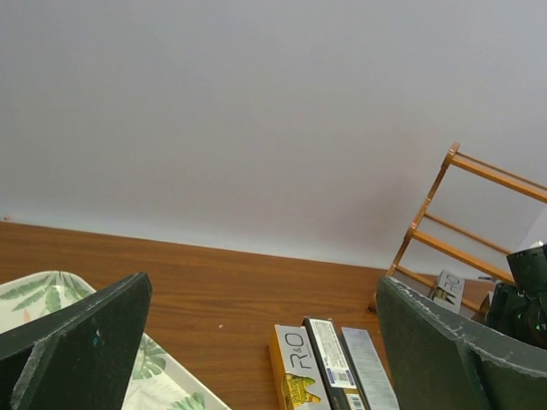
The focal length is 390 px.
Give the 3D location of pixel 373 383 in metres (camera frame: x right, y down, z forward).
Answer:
(0.131, 0.233, 0.496)

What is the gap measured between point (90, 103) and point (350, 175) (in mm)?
475

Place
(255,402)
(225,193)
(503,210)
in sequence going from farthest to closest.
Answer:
(503,210) > (225,193) > (255,402)

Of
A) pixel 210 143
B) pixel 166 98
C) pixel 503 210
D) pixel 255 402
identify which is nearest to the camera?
pixel 255 402

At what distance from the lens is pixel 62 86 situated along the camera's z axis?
0.606m

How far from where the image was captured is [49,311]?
501 millimetres

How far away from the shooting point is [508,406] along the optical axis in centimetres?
6.2

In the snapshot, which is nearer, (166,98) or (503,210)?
(166,98)

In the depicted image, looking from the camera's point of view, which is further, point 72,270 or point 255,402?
point 72,270

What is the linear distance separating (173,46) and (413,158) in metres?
0.490

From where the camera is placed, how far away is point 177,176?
0.705m

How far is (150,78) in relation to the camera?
0.623 m

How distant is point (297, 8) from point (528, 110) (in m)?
0.519

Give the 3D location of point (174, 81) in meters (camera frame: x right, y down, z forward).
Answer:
(-0.158, -0.196, 0.631)

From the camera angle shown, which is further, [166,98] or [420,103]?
[420,103]

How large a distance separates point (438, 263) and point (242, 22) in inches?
26.98

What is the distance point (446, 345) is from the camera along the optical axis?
0.085m

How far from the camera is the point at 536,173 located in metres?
0.861

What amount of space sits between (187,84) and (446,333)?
62.0cm

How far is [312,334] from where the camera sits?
21.40 inches

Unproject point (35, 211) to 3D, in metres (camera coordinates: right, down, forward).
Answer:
(-0.414, 0.011, 0.686)

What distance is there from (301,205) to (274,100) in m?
0.214

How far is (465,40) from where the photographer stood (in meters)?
0.687
